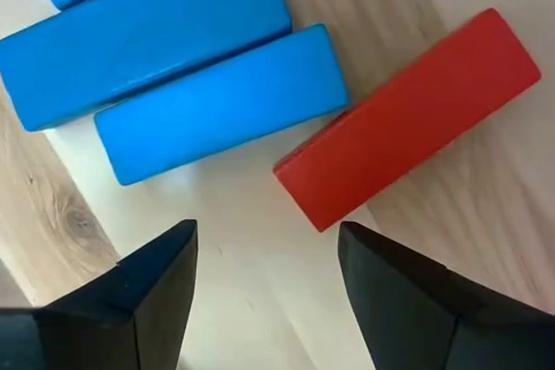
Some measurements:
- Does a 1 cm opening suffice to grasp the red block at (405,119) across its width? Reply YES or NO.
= NO
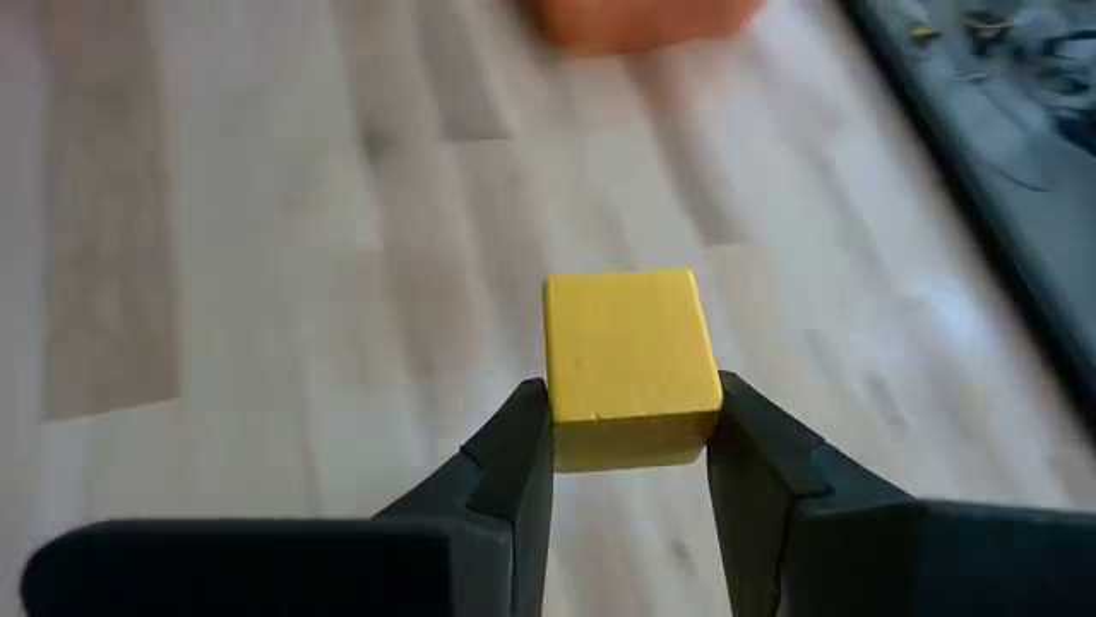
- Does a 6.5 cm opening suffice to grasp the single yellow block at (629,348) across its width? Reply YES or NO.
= YES
